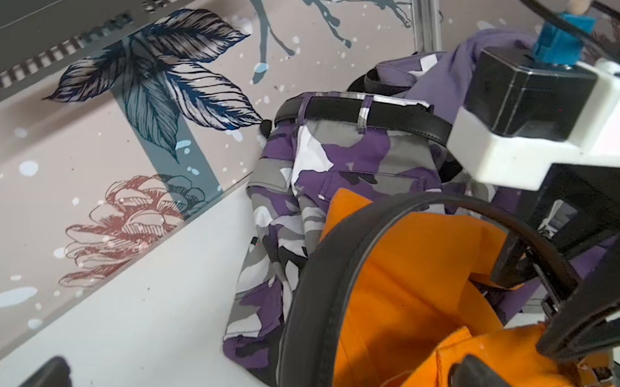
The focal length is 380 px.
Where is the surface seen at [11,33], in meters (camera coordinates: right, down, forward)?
(-0.276, -0.138, 0.307)

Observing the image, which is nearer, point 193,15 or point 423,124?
point 423,124

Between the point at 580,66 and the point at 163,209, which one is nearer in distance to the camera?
the point at 580,66

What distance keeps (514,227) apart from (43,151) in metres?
0.579

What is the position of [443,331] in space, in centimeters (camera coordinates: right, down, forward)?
(11.6, 11.3, 37.4)

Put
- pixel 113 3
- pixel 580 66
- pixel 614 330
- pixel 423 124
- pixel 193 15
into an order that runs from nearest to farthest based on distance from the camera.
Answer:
pixel 580 66, pixel 614 330, pixel 113 3, pixel 423 124, pixel 193 15

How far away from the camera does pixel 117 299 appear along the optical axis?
0.569 m

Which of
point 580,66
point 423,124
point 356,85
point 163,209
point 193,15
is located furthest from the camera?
point 356,85

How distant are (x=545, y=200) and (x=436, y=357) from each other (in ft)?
0.322

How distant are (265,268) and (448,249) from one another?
0.229 metres

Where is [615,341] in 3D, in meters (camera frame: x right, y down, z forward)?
(0.141, 0.064, 0.208)

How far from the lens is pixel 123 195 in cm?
60.8

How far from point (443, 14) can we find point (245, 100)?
48.7 centimetres

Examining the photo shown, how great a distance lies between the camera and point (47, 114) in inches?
19.47

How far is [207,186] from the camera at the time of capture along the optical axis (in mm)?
701

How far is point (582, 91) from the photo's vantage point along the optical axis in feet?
0.480

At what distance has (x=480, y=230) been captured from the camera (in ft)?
1.338

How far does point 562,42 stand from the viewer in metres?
0.145

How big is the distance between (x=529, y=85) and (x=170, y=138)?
58.2 centimetres

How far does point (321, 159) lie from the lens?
1.869 ft

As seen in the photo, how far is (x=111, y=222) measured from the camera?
24.08 inches

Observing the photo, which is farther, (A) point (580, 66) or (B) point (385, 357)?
(B) point (385, 357)

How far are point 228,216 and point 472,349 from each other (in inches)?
18.51
